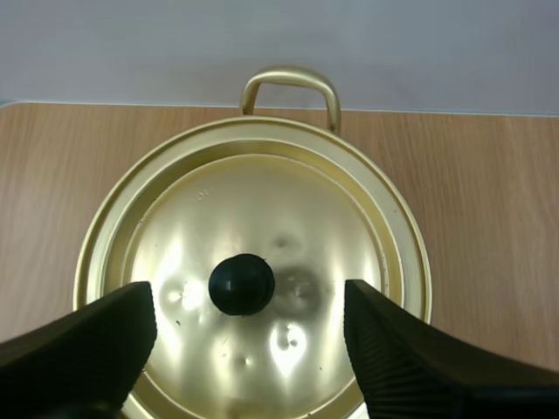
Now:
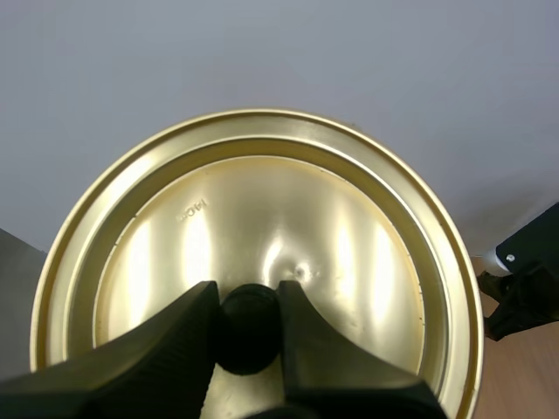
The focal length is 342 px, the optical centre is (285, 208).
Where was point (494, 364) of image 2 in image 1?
out of view
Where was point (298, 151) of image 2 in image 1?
moved
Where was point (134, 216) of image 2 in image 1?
moved
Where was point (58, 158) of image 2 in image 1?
out of view
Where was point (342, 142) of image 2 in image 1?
moved
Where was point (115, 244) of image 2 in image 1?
moved
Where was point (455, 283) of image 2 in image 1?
moved
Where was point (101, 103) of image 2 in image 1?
out of view
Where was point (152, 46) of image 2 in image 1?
out of view
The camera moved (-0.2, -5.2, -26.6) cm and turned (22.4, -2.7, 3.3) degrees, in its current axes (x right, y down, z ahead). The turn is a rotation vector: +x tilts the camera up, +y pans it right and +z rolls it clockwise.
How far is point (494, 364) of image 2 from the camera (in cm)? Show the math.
Match in image 1: out of view, so can't triangulate
Estimated depth ≈ 42.3 cm
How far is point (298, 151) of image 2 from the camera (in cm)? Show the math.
Match in image 1: it moved, so can't triangulate
Estimated depth ≈ 14.5 cm
